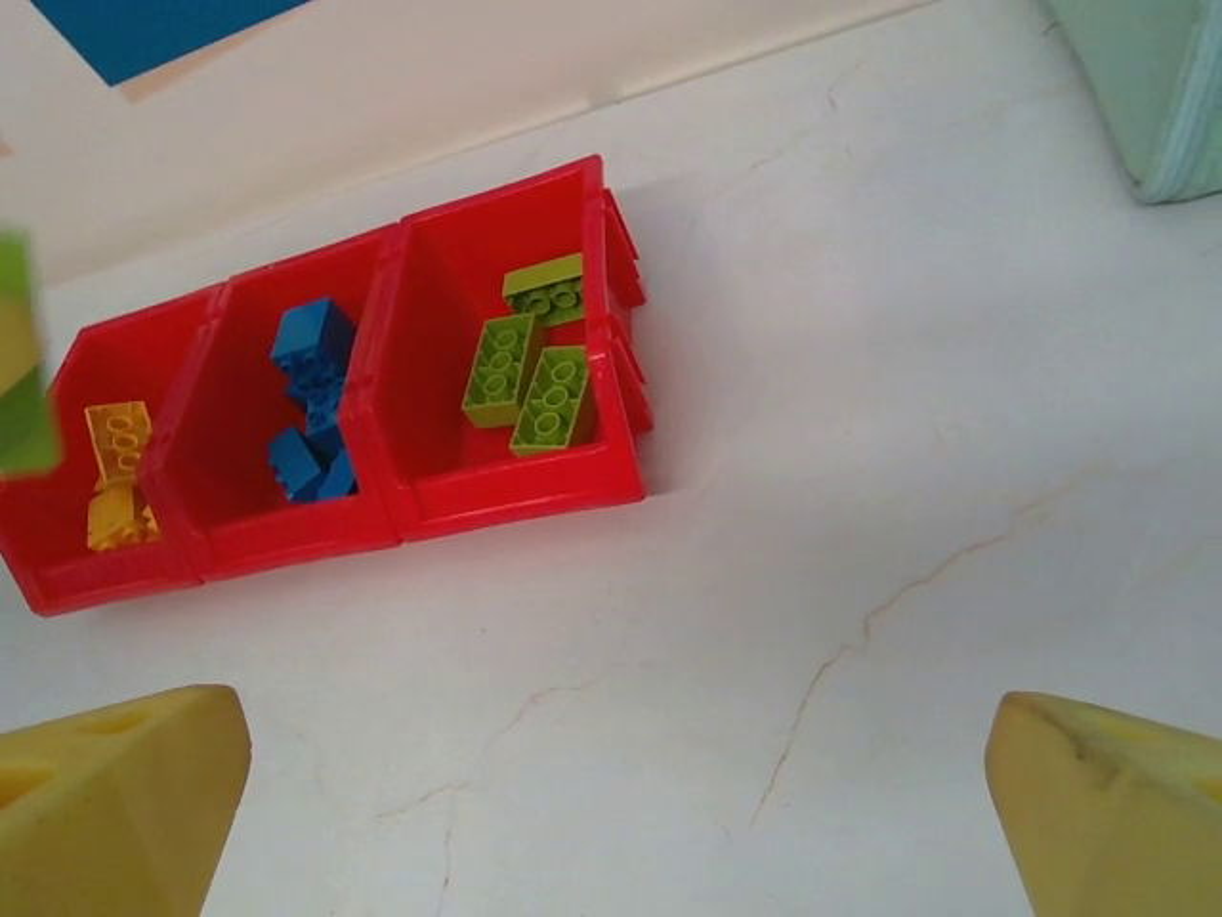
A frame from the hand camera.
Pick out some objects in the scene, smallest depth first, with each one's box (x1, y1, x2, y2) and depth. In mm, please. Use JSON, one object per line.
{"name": "light green fabric box", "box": [1046, 0, 1222, 203], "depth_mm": 324}
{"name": "green toy brick", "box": [510, 346, 596, 457], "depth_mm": 373}
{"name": "red plastic bin", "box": [342, 157, 651, 541], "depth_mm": 375}
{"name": "blue toy brick", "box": [317, 449, 357, 501], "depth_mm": 384}
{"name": "red plastic bin", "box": [147, 225, 401, 581], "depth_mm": 395}
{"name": "blue toy brick", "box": [307, 397, 344, 458], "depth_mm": 399}
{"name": "blue toy brick", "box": [269, 428, 327, 502], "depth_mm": 402}
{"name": "blue toy brick", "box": [271, 298, 355, 388], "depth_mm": 403}
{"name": "green toy brick", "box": [462, 313, 542, 428], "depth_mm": 409}
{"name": "blue toy brick", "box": [286, 363, 346, 407], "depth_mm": 421}
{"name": "green toy brick", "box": [502, 254, 584, 327], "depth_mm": 422}
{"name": "yellow toy brick", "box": [88, 483, 160, 550], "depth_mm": 435}
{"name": "yellow toy brick", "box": [84, 401, 153, 489], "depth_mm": 450}
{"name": "red plastic bin", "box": [0, 287, 220, 617], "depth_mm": 488}

